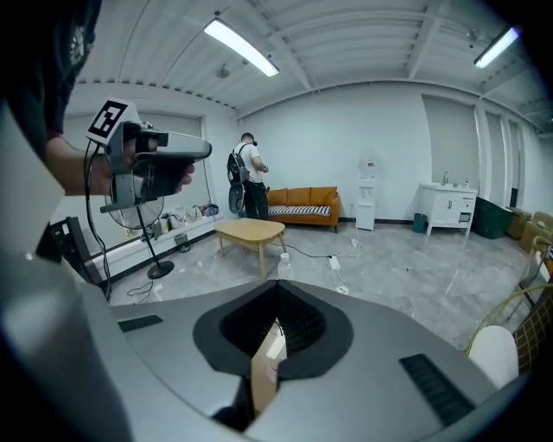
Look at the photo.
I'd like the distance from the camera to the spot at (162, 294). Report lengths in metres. 1.044 m
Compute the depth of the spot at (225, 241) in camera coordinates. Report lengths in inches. 91.9 in
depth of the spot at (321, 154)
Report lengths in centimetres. 240.7 cm
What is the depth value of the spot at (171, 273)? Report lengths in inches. 56.1 in
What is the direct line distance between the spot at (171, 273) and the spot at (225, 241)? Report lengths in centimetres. 106.4 cm
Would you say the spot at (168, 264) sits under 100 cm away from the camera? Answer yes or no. No
